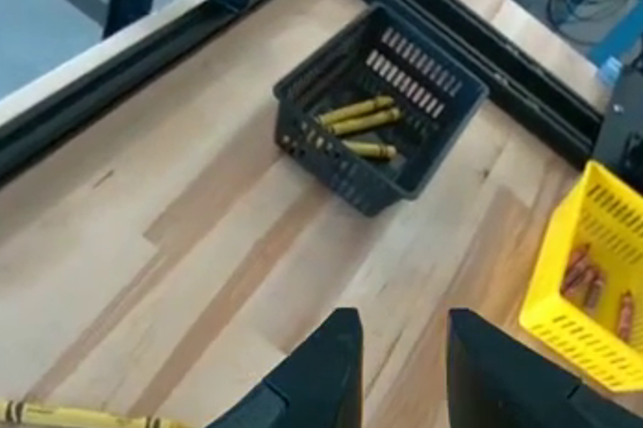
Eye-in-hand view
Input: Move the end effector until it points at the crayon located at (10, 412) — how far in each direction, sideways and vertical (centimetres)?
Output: left 16.6 cm; down 11.2 cm
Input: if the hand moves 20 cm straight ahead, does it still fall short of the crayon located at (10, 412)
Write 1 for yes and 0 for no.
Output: 0
